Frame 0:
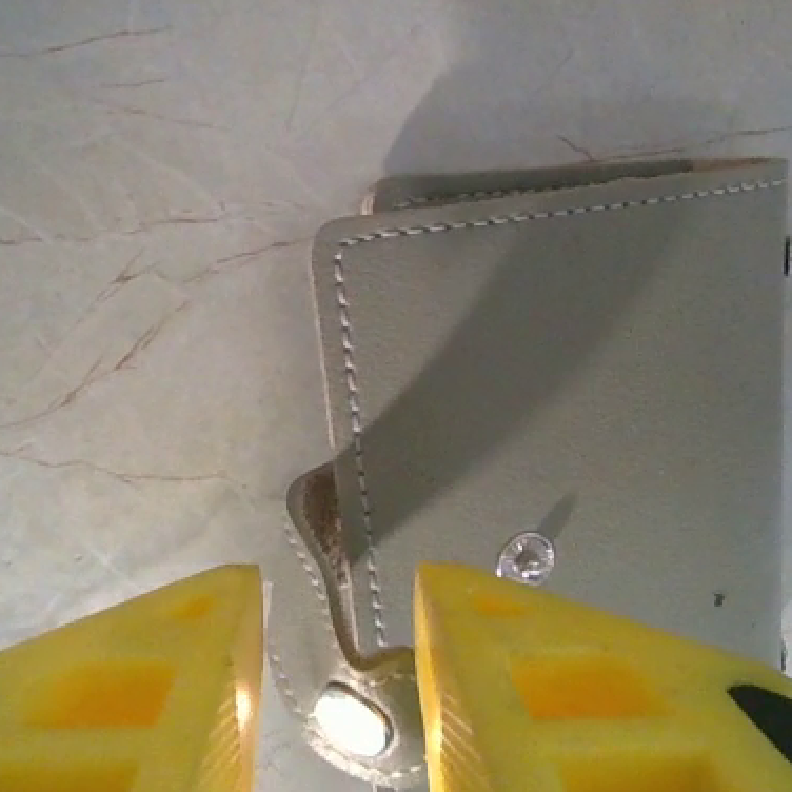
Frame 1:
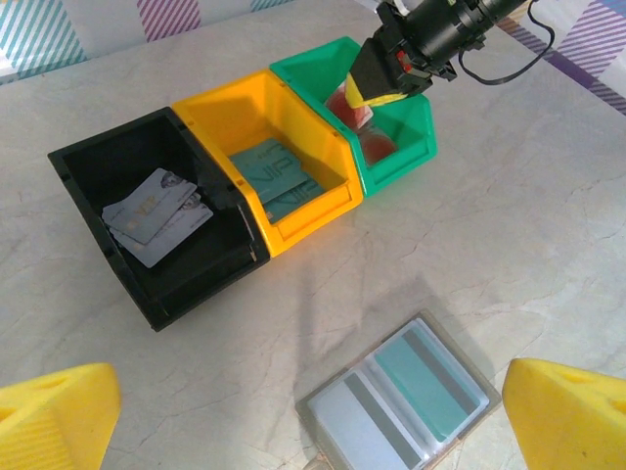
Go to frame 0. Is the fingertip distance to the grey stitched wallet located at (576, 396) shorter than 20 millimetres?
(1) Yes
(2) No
(2)

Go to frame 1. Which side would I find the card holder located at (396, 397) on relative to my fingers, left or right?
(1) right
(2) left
(1)

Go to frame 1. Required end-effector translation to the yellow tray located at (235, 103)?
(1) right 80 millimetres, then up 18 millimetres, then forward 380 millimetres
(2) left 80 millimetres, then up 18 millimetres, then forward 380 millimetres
(2)

